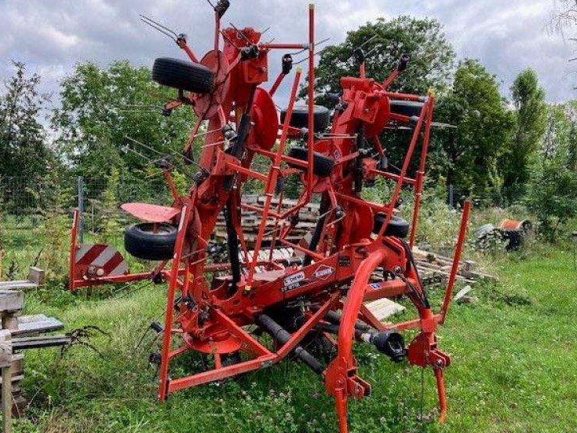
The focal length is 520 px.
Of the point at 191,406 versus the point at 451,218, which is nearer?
the point at 191,406

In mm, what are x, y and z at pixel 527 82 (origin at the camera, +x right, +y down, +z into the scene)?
(12635, -7071, 27875)

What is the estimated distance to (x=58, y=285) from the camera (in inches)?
302

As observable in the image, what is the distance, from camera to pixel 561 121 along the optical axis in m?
31.2

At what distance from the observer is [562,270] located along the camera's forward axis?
418 inches

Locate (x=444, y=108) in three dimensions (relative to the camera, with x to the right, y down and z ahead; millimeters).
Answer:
(7276, -5051, 24466)

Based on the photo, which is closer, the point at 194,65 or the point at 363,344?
the point at 194,65

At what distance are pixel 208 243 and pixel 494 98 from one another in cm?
2423

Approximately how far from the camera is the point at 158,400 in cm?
389

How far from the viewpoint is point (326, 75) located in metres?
22.4

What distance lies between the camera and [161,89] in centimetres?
2547

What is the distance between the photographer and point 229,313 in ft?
14.9

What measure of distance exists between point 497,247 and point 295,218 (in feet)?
24.9

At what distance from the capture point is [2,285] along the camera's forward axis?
13.0 feet

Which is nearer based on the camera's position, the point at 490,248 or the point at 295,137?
the point at 295,137

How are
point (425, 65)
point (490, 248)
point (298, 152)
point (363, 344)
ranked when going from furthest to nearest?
point (425, 65)
point (490, 248)
point (363, 344)
point (298, 152)

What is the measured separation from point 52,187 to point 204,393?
30.7 ft

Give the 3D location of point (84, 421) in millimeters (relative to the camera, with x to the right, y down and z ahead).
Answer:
(-1375, 1380, 3503)

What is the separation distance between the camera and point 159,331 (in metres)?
4.59

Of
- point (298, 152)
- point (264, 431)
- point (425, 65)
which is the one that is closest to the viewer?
point (264, 431)

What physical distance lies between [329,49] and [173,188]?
20.2 m

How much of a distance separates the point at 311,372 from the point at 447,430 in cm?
130

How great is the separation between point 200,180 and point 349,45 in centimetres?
2102
